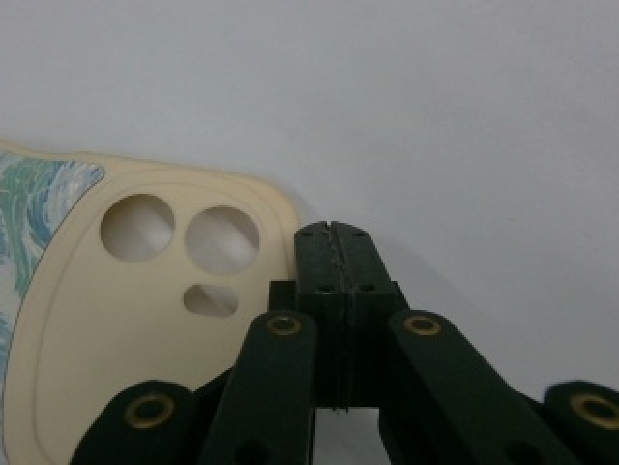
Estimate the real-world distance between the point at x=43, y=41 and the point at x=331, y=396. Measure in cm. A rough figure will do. 14 centimetres
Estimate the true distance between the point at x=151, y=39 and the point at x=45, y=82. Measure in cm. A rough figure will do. 4 centimetres
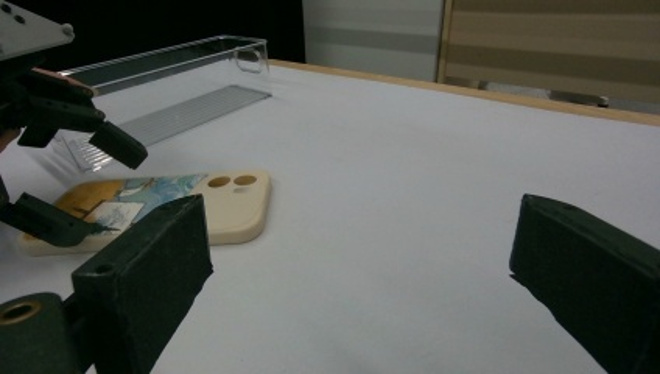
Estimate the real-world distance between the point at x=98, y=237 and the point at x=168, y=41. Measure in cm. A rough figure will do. 127 centimetres
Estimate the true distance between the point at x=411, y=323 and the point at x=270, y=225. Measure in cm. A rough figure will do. 12 centimetres
